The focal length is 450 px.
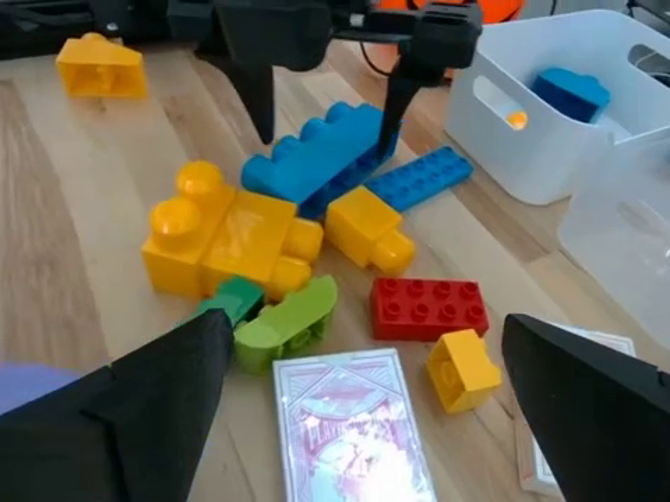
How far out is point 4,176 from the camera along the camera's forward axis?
0.310m

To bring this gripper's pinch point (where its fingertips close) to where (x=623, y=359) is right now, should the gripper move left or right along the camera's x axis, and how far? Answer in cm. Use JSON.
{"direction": "right", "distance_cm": 4.2}

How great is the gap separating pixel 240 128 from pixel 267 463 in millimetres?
264

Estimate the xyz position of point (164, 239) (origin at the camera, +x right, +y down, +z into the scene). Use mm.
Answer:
(-90, -6, 236)

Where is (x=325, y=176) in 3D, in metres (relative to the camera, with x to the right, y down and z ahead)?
(-0.006, -0.050, 0.305)

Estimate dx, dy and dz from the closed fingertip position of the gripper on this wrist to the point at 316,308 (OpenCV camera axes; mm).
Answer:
(-18, 11, 131)

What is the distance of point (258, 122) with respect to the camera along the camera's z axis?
315mm

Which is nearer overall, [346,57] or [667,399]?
[667,399]

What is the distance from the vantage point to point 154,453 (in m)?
0.070

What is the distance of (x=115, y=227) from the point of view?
0.294 m

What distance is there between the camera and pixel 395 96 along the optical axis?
0.873 ft

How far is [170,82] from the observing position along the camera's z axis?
407 millimetres

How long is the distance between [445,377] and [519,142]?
0.190 metres

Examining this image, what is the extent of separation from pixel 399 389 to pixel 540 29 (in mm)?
351

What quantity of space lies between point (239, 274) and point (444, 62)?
0.156m

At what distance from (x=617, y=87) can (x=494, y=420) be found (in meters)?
0.365

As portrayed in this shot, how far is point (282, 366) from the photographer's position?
228 millimetres

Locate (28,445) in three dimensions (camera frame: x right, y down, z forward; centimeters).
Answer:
(-3.1, 2.0, 4.5)

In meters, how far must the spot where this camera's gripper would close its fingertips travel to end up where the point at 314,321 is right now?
0.128

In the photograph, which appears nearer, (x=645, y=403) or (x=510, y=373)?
(x=645, y=403)

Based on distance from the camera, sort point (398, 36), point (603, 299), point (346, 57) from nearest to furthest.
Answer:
point (398, 36)
point (603, 299)
point (346, 57)

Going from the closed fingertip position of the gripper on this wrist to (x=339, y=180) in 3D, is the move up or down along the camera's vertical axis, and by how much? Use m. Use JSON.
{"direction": "up", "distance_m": 0.069}

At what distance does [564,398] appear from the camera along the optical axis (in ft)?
0.275

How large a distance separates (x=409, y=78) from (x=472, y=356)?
153 mm

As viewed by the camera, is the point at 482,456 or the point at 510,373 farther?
the point at 482,456

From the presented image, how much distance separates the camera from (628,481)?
69 millimetres

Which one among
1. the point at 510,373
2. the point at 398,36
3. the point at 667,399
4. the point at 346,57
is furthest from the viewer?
the point at 346,57
